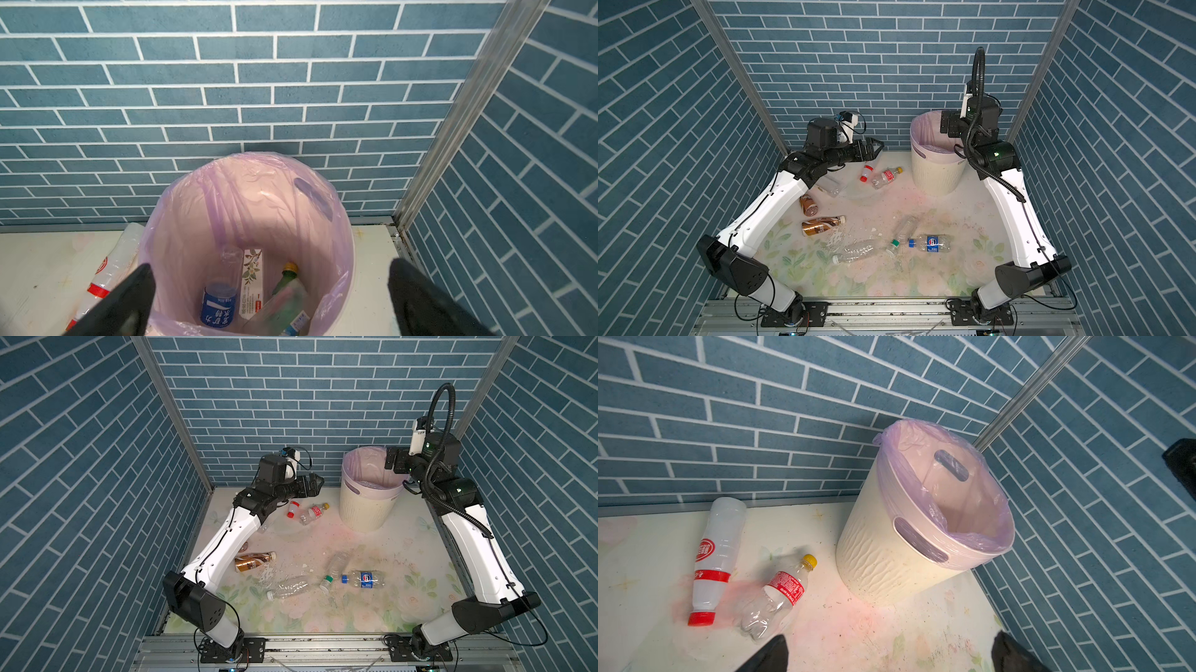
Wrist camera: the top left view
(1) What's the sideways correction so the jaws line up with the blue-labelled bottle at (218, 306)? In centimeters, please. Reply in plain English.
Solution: The horizontal offset in the image from the tool tip to the blue-labelled bottle at (218, 306) is 8.9 cm to the left.
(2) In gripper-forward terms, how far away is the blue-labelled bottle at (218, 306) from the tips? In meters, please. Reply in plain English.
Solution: The forward distance from the fingertips along the gripper's pointing direction to the blue-labelled bottle at (218, 306) is 0.189 m.
